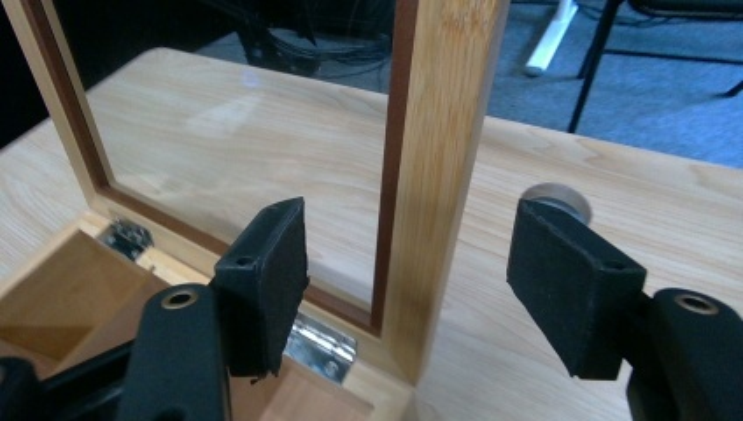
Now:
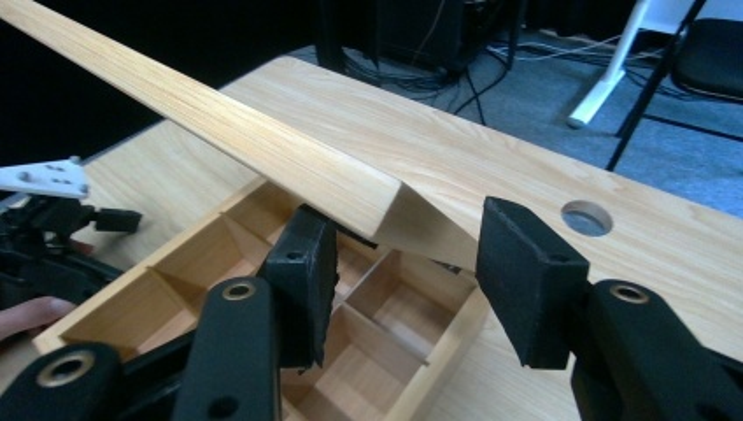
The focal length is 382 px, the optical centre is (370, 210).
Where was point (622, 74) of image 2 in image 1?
[575, 10]
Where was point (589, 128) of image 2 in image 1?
[549, 74]
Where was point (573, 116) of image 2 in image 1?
[530, 64]
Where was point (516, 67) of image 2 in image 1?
hidden
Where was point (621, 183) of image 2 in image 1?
[593, 148]
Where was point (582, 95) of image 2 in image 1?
[536, 39]
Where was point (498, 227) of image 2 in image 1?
on the gripper
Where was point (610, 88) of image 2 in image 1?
[564, 27]
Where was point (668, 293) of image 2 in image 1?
hidden
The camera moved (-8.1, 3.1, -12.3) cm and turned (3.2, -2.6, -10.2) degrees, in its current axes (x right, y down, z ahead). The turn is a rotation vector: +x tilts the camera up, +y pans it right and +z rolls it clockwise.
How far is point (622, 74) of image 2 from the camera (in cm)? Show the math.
In image 1: (575, 10)
Lens distortion: small
Without the rotation = (575, 10) rotated by (-3.2, 2.6, 10.2) degrees = (623, 72)
Shift in y = 72 − 74 = -2 px, too small to triangulate
Estimated depth ≈ 159.7 cm
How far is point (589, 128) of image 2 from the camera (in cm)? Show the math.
In image 1: (549, 74)
Lens distortion: small
Without the rotation = (549, 74) rotated by (-3.2, 2.6, 10.2) degrees = (587, 130)
Shift in x = 587 − 589 = -2 px, too small to triangulate
Estimated depth ≈ 144.0 cm
